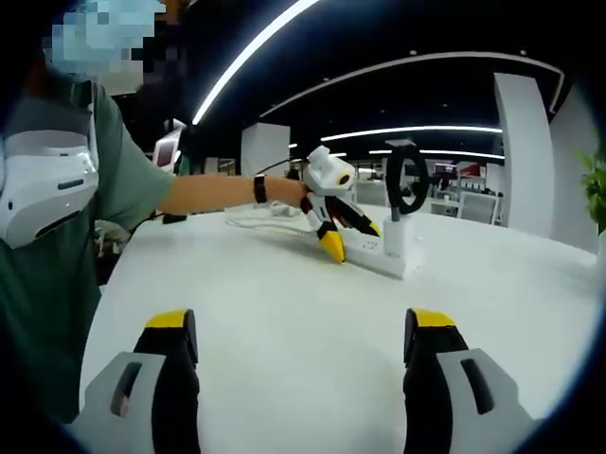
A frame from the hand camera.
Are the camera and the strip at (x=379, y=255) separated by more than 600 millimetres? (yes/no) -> no
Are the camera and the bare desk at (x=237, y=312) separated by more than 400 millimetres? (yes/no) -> no
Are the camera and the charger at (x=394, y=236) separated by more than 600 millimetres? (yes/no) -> no
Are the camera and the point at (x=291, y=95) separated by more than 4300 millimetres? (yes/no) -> no
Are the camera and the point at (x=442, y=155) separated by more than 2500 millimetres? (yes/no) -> yes
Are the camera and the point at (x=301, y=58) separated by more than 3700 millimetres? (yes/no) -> no
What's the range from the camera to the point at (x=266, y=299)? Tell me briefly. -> Maybe 208 millimetres.
